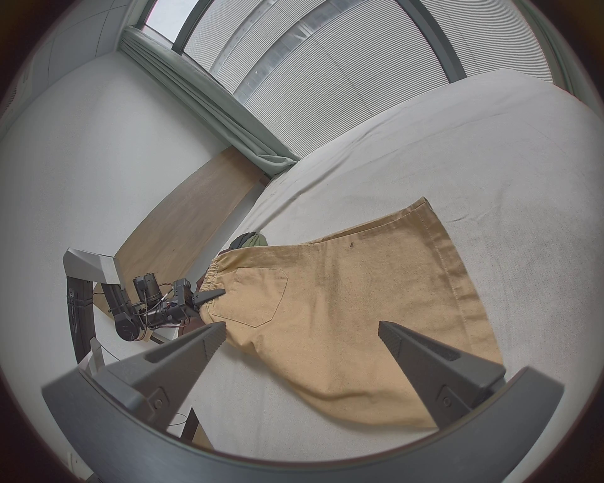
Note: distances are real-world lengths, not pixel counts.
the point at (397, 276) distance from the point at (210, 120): 152.5 centimeters.
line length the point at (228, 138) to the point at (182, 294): 125.5 centimeters.
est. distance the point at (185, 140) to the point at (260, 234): 111.4 centimeters.
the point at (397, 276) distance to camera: 18.3 centimeters.
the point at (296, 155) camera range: 119.6 centimeters.
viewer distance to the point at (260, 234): 60.1 centimeters.
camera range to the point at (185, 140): 96.7 centimeters.
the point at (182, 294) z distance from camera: 29.3 centimeters.
